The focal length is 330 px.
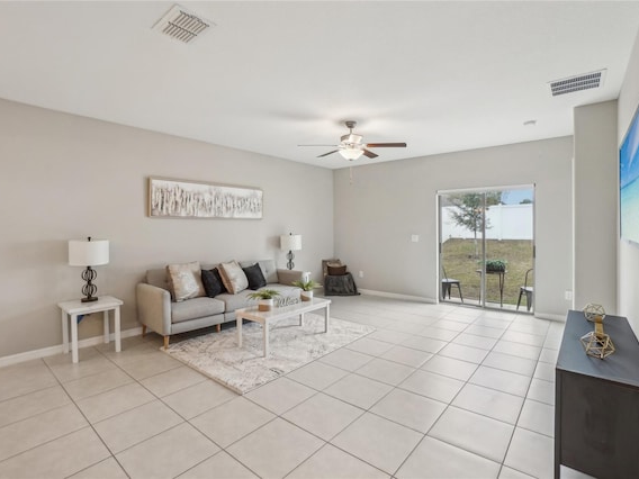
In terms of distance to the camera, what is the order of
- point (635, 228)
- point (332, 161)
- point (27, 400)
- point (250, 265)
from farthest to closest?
point (332, 161) > point (250, 265) > point (27, 400) > point (635, 228)

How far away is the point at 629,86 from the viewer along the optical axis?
102 inches

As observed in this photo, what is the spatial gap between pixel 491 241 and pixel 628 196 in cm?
345

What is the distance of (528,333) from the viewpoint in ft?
14.1

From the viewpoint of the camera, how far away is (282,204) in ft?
21.0

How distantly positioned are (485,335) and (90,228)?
515 centimetres

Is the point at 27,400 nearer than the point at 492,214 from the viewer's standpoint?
Yes

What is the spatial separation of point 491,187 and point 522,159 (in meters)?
0.61

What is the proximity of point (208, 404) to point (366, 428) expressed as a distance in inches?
50.8

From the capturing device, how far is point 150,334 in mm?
4525

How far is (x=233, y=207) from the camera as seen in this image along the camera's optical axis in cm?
552

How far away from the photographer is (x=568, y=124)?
13.6 feet

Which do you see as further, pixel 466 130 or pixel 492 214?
pixel 492 214

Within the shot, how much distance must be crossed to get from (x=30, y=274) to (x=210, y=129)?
265 centimetres

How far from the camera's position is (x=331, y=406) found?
2.65 metres

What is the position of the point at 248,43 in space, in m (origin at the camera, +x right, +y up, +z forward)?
(-0.52, 1.44, 2.44)

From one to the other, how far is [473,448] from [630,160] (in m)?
2.15

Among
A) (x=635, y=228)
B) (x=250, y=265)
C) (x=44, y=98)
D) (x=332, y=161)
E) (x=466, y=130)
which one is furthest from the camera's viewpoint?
(x=332, y=161)

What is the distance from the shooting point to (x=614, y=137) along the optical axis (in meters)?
3.31

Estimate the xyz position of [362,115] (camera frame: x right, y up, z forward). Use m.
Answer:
(0.52, 1.47, 3.88)

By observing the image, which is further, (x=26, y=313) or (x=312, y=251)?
(x=312, y=251)

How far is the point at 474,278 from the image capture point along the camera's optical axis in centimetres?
580

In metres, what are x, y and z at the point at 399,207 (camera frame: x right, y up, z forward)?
(1.61, 0.64, 6.51)
